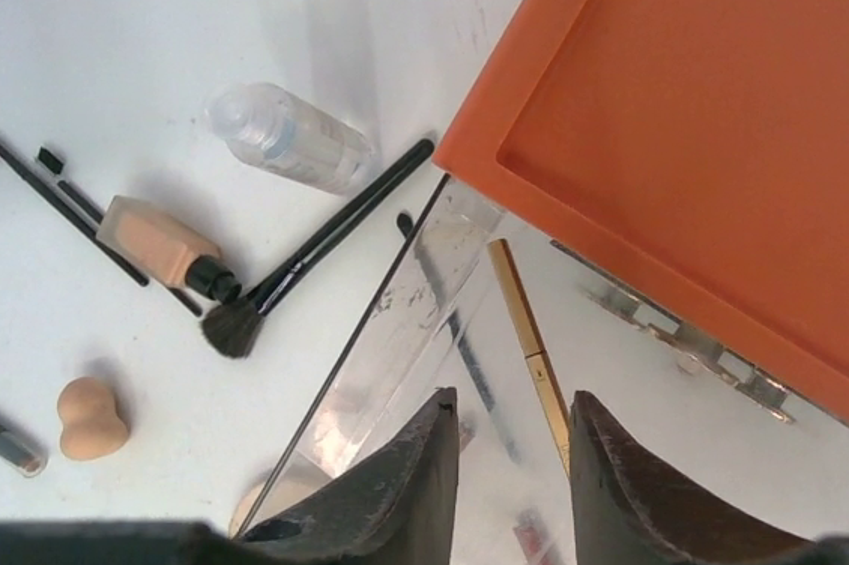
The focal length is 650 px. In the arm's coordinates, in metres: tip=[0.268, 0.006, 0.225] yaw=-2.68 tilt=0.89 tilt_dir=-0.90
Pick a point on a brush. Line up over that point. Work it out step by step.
Brush: at (235, 322)
Where the gripper would land: (613, 344)
Error right in the image ≈ -0.235 m
Error up in the image ≈ 0.011 m
Image right, in the arm's axes = (cos(yaw), sin(yaw)) = (cos(-2.68), sin(-2.68)) = (-0.895, -0.445)
Image up, in the arm's axes = (-sin(yaw), cos(yaw)) = (0.445, -0.895)
Move = error right × image right + error up × image up = -0.235 × (-0.895, -0.445) + 0.011 × (0.445, -0.895) = (0.215, 0.095) m
Goal = tip + move = (0.268, 0.006) + (0.215, 0.095) = (0.483, 0.101) m
Distance to move = √(0.215² + 0.095²) = 0.235 m
Lined up already (within 0.02 m)? 0.235 ≥ 0.02, so no
